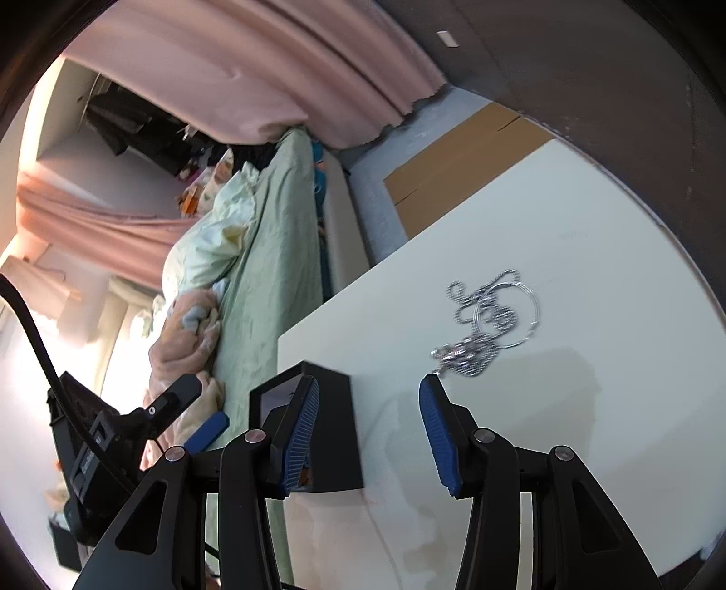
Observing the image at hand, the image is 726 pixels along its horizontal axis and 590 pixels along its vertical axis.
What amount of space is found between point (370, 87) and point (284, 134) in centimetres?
49.9

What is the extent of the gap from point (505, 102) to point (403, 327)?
3.786 feet

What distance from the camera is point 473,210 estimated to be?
239 mm

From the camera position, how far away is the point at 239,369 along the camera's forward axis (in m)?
0.462

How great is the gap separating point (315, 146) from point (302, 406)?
4.587 ft

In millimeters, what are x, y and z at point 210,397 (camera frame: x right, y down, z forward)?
(-285, 157, 439)

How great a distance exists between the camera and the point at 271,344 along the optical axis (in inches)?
16.65

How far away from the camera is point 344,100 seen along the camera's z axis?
3.732 ft

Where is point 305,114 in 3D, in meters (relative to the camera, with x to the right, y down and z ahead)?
(-0.312, -1.005, 1.138)

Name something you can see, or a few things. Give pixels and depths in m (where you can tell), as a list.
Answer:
- box (336, 436): 0.217 m
- silver chain (488, 329)

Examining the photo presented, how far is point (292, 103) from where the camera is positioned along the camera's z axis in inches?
42.93

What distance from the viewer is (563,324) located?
0.153m

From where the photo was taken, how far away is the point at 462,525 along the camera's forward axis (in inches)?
5.63

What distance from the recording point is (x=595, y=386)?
12.4 cm

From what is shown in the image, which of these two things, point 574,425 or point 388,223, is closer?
point 574,425

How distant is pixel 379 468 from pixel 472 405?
0.095m

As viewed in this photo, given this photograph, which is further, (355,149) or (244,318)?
(355,149)

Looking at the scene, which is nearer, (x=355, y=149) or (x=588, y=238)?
(x=588, y=238)
